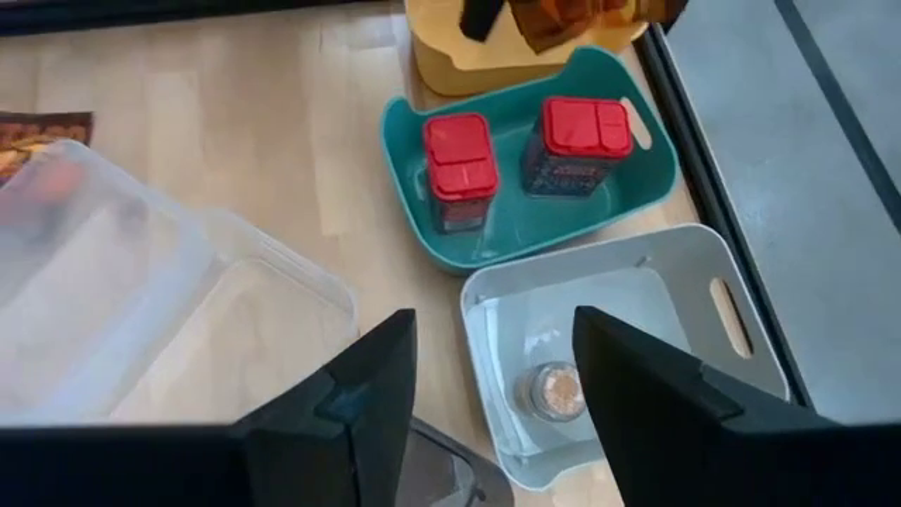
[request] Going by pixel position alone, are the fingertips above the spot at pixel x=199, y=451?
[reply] yes
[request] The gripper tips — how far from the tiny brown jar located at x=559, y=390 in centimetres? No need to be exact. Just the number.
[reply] 22
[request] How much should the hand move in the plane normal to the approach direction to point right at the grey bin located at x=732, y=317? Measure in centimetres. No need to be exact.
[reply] 20 to the right; 11 down
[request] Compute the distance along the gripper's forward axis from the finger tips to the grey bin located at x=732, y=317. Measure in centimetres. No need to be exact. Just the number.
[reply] 20
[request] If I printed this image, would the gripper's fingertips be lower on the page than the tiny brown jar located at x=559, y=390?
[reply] no
